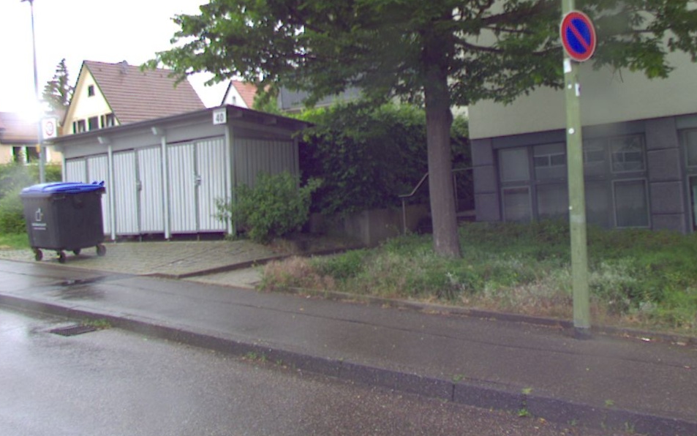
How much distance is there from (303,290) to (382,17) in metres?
3.12

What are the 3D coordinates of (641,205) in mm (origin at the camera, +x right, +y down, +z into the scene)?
(4808, -202, 12120)

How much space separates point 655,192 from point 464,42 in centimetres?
511

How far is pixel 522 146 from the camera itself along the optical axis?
42.8ft

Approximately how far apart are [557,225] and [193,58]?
5.82 metres

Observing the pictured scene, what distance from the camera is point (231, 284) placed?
950 centimetres

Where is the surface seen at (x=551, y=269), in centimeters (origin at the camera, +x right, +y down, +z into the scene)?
(214, 52, 780)

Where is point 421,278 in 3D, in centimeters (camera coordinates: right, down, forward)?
(80, 64, 811)

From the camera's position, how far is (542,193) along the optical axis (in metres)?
13.2

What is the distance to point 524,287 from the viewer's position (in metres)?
7.57

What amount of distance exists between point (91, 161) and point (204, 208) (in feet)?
11.9

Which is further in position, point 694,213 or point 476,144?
point 476,144

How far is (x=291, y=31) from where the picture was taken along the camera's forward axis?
379 inches

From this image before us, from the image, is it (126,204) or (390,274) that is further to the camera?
(126,204)

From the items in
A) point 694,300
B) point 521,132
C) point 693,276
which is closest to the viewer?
point 694,300

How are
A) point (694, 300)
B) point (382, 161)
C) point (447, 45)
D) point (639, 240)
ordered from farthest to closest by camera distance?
point (382, 161) → point (639, 240) → point (447, 45) → point (694, 300)

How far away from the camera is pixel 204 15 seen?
34.4 feet

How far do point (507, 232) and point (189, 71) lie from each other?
5603mm

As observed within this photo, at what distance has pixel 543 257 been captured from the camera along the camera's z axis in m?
9.23

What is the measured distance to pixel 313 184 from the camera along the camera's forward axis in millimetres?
12499

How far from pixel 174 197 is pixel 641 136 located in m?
8.15

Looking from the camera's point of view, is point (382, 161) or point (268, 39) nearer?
point (268, 39)

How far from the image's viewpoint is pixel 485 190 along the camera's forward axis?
1342 cm
